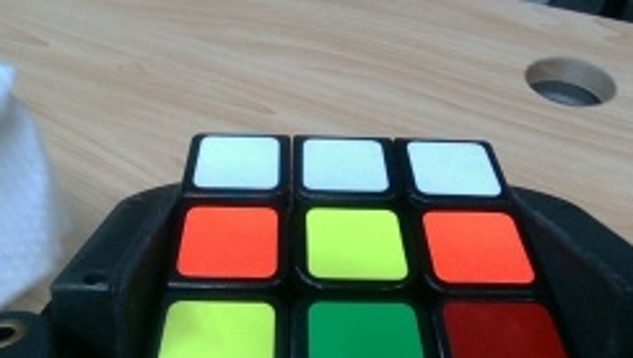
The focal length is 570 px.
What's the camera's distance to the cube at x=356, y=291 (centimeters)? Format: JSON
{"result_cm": 7.7}

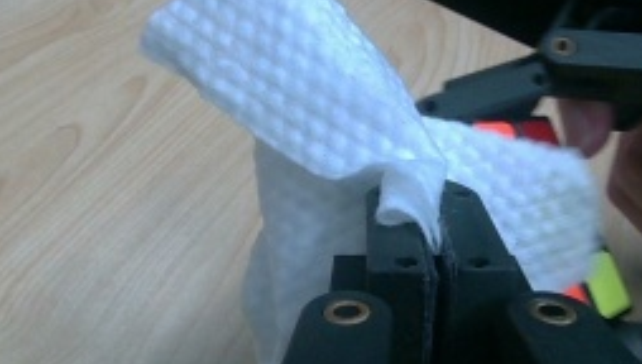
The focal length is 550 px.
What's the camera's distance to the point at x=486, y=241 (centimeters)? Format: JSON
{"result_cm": 8.1}

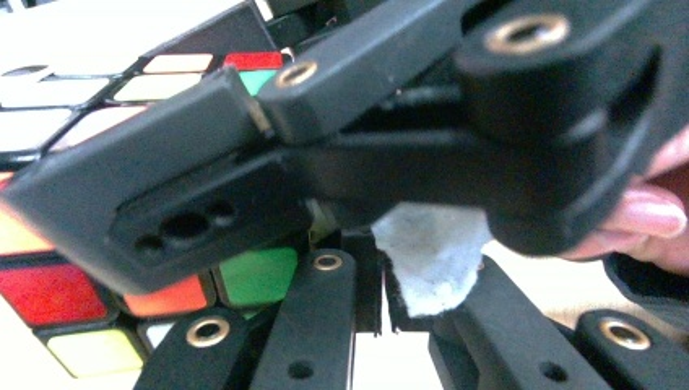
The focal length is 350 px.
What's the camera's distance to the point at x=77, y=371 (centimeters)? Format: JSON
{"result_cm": 6.9}

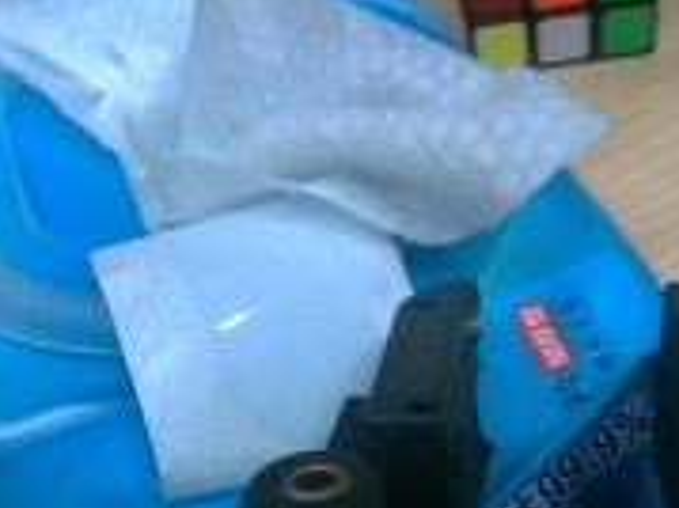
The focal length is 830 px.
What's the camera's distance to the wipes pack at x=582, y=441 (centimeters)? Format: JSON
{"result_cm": 9.8}

